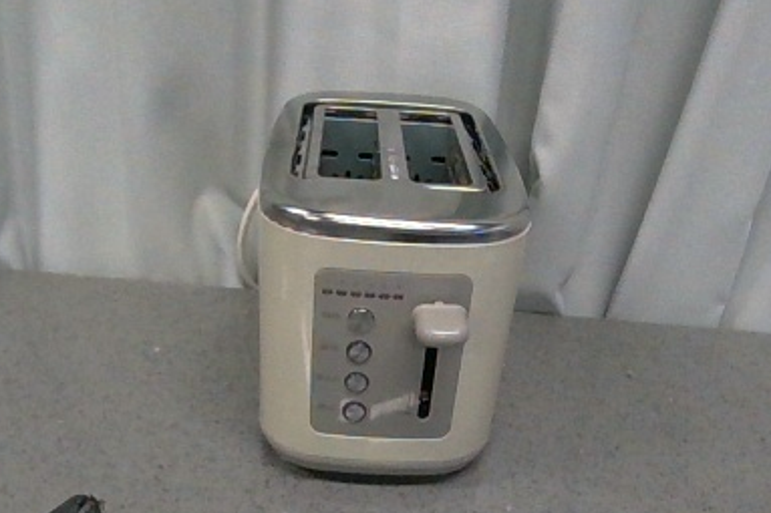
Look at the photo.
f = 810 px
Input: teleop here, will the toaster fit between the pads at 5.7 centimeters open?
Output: Nope
